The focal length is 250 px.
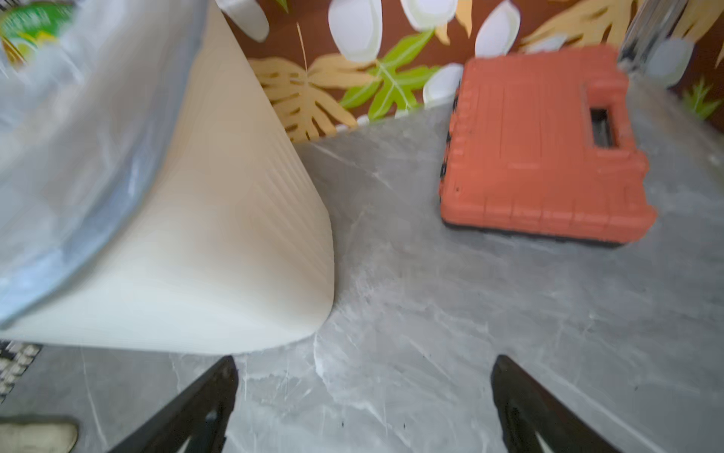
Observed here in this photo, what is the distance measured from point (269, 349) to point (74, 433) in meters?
0.29

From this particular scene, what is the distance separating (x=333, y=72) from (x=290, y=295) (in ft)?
1.19

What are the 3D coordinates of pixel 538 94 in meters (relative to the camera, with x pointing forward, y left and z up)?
(0.327, -0.230, 0.158)

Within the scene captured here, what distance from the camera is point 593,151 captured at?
0.883 ft

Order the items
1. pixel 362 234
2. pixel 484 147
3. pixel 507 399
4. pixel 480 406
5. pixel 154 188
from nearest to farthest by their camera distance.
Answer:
pixel 507 399, pixel 154 188, pixel 480 406, pixel 484 147, pixel 362 234

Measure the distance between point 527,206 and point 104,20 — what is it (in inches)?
12.54

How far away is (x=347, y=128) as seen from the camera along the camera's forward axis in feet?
1.69

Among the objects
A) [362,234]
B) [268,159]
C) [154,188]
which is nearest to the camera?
[154,188]

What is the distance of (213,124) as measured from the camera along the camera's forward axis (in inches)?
5.73

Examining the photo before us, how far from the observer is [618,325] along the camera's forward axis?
0.24m

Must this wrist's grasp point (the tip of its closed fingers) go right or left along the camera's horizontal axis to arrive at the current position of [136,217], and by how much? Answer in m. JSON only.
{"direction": "left", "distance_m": 0.091}

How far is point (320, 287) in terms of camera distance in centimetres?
28.3

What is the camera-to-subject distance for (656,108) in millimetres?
341

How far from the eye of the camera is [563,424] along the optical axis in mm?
63

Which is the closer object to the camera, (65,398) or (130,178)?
(130,178)

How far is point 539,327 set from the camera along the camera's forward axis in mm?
258

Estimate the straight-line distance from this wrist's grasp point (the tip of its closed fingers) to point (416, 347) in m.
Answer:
0.21

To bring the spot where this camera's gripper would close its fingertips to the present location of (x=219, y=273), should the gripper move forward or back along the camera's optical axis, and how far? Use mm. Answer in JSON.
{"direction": "forward", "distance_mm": 57}

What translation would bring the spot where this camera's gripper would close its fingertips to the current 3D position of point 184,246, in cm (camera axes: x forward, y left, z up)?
(3.1, 8.8, 4.1)

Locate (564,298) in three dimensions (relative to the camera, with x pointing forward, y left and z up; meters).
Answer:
(0.263, -0.212, -0.070)

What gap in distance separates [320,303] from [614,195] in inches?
12.22

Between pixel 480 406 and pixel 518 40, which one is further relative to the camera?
pixel 518 40

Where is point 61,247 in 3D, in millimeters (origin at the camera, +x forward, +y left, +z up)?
(83, 98, -7)

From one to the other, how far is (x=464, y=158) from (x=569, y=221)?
12.3 centimetres

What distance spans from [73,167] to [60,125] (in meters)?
0.01

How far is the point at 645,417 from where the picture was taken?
0.687 ft
